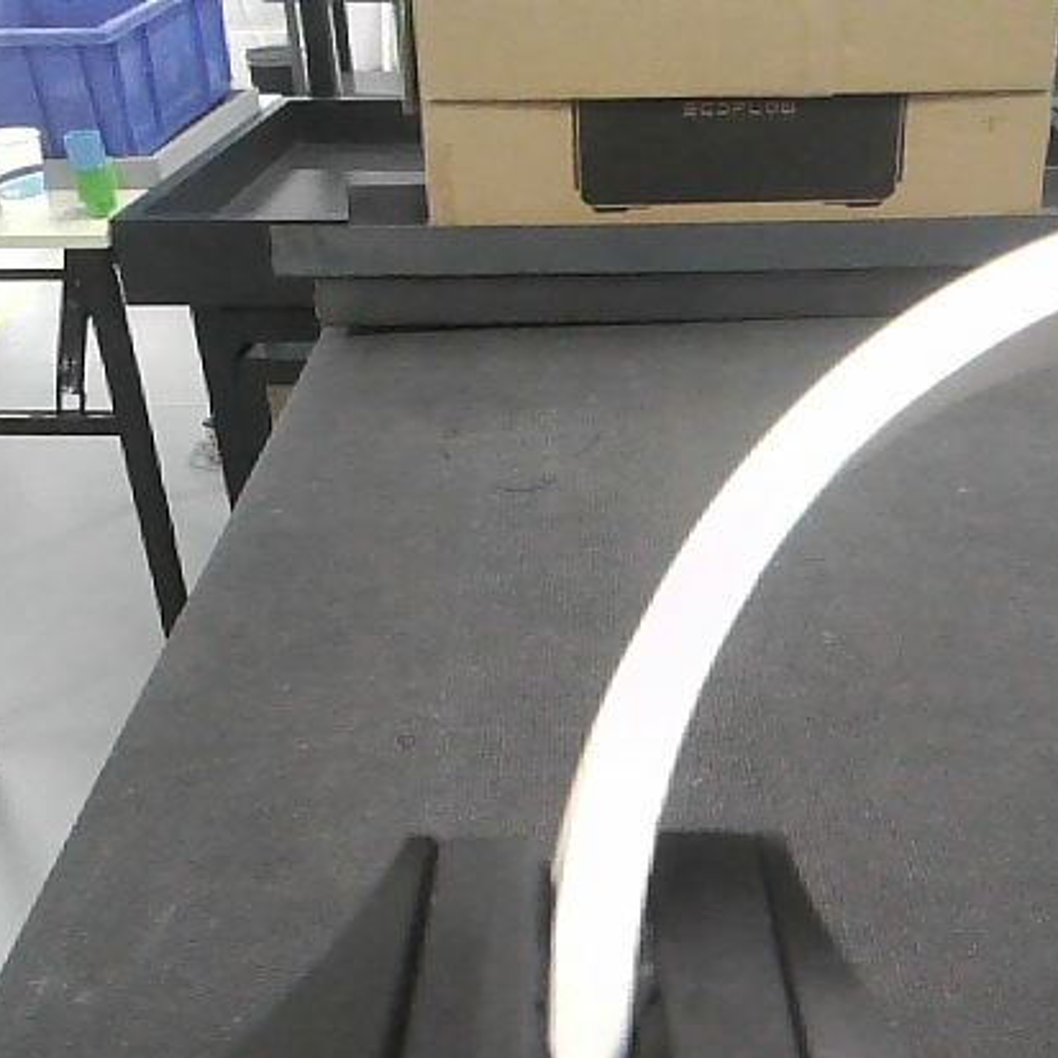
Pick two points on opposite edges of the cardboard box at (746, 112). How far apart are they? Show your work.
Actual size: about 46.1 cm
Endpoints: (423, 112), (1046, 112)
Apparent size = 1046 - 423 = 623 px
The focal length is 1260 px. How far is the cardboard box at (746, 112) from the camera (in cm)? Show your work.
Depth = focal length * actual size / apparent size = 1260 * 46.1 / 623 = 93.2 cm
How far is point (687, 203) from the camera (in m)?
0.978
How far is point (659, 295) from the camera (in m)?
0.993
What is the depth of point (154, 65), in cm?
166.3
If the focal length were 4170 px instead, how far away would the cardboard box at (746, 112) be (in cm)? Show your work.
Depth = focal length * actual size / apparent size = 4170 * 46.1 / 623 = 308.6 cm
